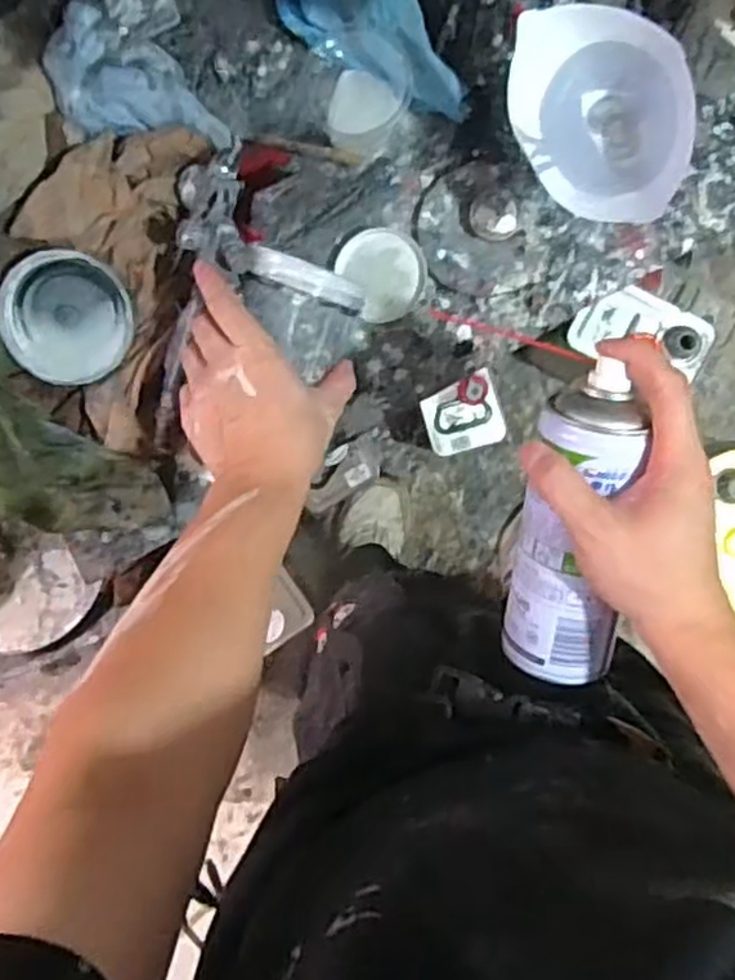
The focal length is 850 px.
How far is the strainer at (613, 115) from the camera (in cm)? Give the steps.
Edges: (601, 5), (601, 224)
Real span ≈ 14.7 cm
Apparent span = 224 − 5 = 219 px
Depth = focal length × real span ÷ apparent span = 850 × 14.7 ÷ 219 = 57.1 cm
